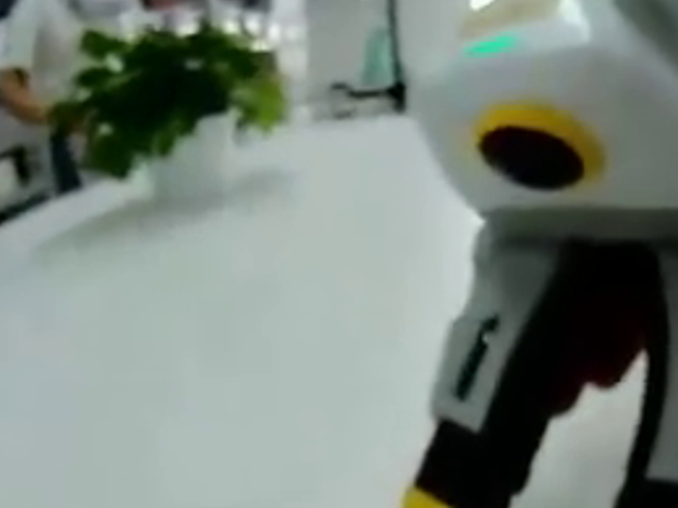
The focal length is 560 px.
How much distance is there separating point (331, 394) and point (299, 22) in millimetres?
4710

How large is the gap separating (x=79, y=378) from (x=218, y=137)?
537 millimetres

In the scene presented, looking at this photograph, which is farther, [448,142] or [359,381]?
[359,381]

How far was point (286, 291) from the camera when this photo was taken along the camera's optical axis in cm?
43.9

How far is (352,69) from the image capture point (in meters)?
5.04

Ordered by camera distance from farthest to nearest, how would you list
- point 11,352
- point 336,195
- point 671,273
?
point 336,195
point 11,352
point 671,273

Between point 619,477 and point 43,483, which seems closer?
point 619,477

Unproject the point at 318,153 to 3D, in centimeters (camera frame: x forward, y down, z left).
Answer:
(115.5, -21.3, 4.5)

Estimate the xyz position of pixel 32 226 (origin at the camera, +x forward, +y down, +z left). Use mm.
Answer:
(987, -87, 602)

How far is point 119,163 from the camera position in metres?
0.78

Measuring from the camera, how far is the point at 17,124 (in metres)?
2.55

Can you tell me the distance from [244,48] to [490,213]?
736 mm

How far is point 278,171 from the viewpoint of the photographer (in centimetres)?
100.7

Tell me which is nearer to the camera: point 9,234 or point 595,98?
point 595,98

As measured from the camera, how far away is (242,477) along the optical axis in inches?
9.15

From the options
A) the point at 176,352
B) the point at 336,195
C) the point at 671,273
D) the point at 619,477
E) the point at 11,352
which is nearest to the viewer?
the point at 671,273

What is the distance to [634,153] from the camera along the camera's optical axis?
0.10 m

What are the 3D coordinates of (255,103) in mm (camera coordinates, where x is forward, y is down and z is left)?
(809, -229, 125)

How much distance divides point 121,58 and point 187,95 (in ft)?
0.49

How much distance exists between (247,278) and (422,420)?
25.9 cm

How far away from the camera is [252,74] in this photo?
0.81 metres

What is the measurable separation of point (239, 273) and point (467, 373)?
364 millimetres

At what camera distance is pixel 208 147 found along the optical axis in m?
0.81
